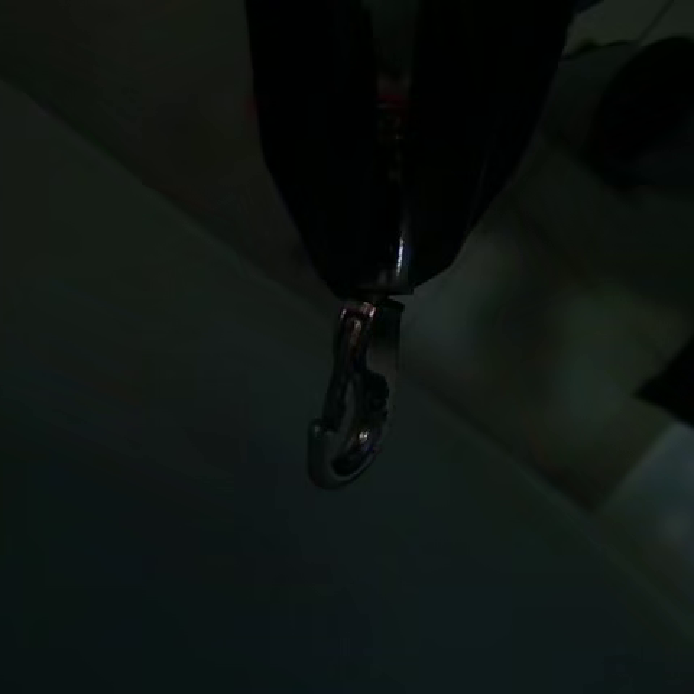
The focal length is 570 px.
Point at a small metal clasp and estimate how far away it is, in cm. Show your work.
Pixel: (354, 411)
Opposite edges: (331, 489), (381, 301)
Span in the image = sqrt((381 - 331)**2 + (489 - 301)**2) = 195 px
Actual span ~ 3.3 cm
Depth = focal length * actual span / span in the image = 570 * 3.3 / 195 = 9.6 cm
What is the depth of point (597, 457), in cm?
90.6
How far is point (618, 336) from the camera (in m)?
0.854
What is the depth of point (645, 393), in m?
0.887
